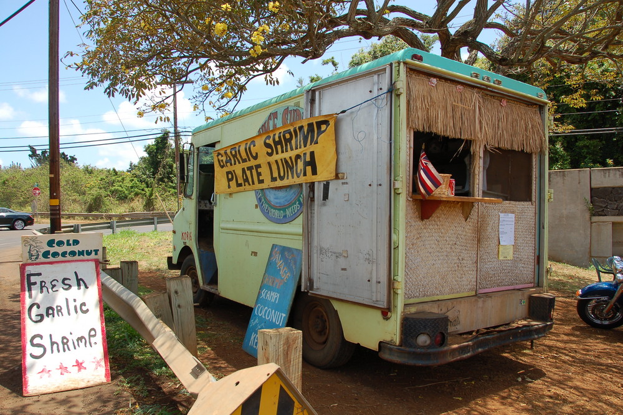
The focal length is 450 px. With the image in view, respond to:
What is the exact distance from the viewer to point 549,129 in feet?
17.9

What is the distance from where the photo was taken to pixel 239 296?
6.04 meters

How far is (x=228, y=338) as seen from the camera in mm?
5789

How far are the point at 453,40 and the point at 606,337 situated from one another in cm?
558

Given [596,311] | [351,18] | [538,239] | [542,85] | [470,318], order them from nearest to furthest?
1. [470,318]
2. [538,239]
3. [596,311]
4. [351,18]
5. [542,85]

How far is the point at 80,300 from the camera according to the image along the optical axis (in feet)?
13.9

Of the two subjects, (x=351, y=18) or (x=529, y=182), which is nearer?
(x=529, y=182)

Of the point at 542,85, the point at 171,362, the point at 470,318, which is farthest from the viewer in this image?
the point at 542,85

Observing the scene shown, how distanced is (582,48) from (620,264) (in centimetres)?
499

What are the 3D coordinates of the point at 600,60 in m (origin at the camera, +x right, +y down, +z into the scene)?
(6.98, -3.54, 11.00)

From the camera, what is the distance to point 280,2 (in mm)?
7449

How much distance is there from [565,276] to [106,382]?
10.2 meters

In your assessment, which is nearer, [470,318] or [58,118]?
[470,318]

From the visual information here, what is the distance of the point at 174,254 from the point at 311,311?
413 cm

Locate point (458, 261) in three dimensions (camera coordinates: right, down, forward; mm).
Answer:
(1425, 526, 4418)

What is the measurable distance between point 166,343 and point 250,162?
2.68 meters

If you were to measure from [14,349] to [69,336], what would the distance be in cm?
133

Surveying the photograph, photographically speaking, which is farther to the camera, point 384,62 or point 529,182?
point 529,182

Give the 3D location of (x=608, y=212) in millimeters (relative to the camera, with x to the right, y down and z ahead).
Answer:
(7888, 132, 12062)

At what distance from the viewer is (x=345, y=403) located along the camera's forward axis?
3.87 m

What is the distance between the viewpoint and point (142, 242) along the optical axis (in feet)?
49.9

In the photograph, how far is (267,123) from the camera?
18.0 feet

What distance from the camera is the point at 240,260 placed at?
6.07m
